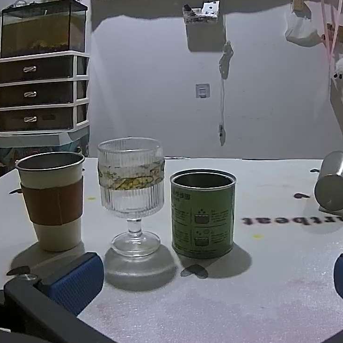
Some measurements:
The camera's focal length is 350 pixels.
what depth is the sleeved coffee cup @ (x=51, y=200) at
35.6 centimeters
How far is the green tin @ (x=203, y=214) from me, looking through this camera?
35.3 centimeters
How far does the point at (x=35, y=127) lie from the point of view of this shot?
116.8 centimeters
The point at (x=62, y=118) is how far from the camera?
115.8 centimeters
